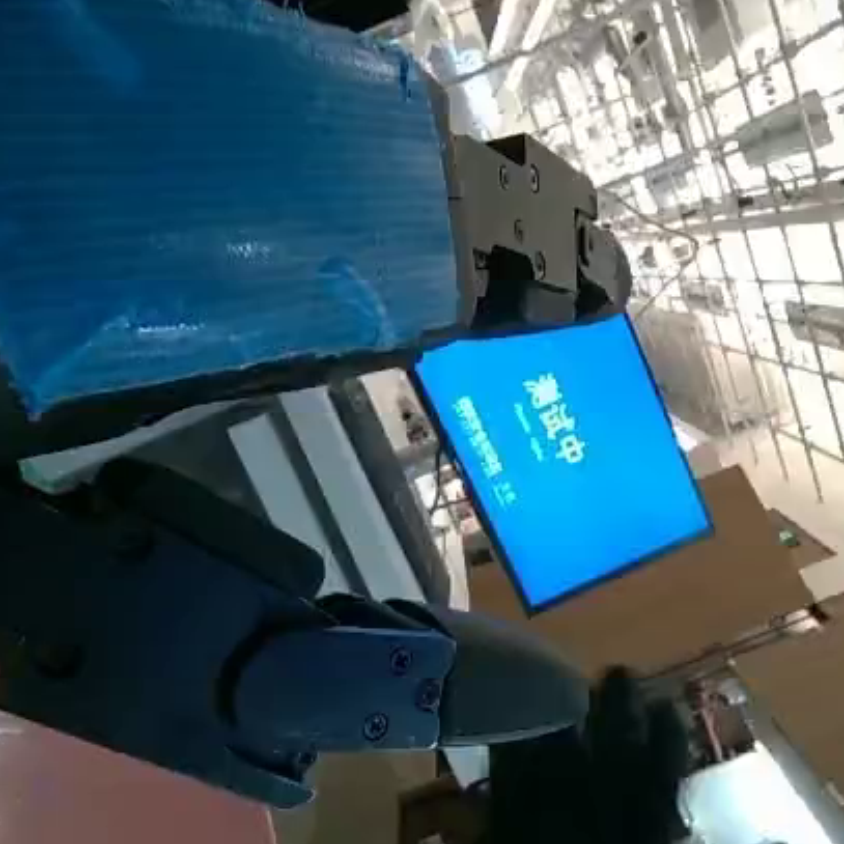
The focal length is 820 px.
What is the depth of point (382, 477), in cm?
118.5
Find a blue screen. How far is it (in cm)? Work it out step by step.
Location: (560, 451)
Endpoints: (472, 486), (661, 398)
Size in the image = √((661 − 472)² + (486 − 398)²) = 208 px
Real size ≈ 33.5 cm
Distance = focal length × real size / size in the image = 820 × 33.5 / 208 = 132.1 cm
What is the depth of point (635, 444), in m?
1.31
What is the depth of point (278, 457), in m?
1.05
